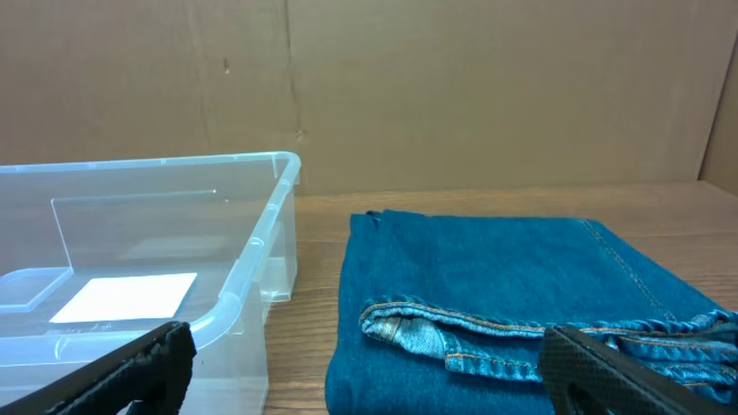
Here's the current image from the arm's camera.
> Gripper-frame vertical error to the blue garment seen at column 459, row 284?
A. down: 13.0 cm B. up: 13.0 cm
A. down: 13.0 cm
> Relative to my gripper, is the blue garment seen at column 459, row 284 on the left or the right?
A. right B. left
A. right
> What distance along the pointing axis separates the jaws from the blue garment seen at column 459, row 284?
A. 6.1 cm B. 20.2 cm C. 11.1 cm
B. 20.2 cm
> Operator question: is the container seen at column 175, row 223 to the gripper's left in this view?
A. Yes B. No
A. Yes
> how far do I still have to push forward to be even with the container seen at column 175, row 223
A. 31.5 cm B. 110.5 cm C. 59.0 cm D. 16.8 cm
A. 31.5 cm
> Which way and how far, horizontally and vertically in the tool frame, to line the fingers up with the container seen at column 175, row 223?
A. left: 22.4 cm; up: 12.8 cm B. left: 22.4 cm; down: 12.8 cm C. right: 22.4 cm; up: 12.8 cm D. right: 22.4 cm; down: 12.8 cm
B. left: 22.4 cm; down: 12.8 cm
